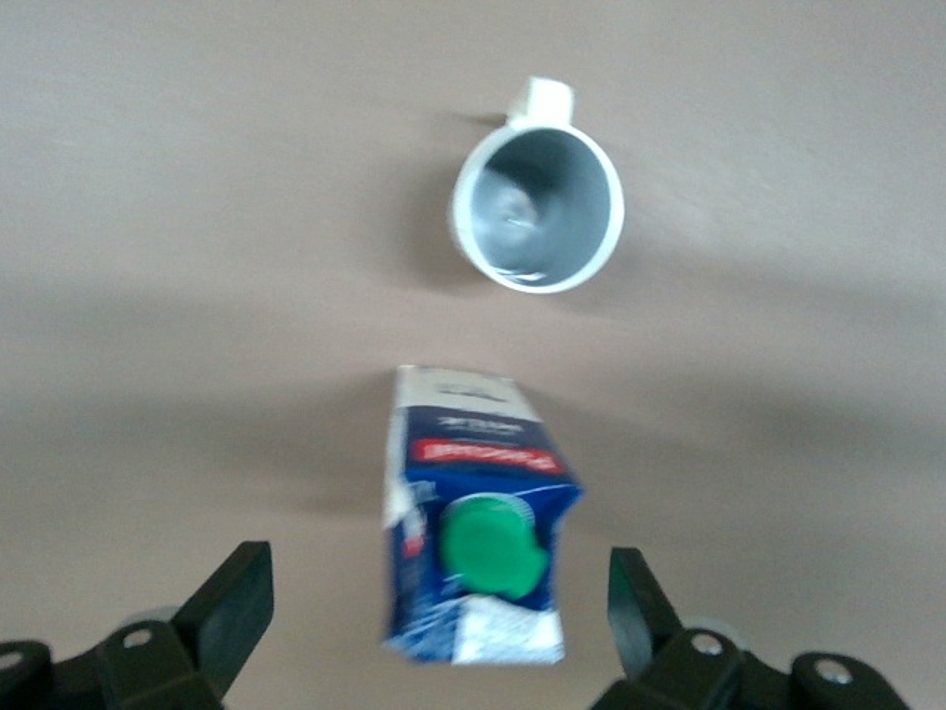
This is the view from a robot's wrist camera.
how wide the green cap @ (491, 548) is?

4.0 cm

Which one is more in the foreground, the green cap @ (491, 548) or the cup @ (537, 207)?

the green cap

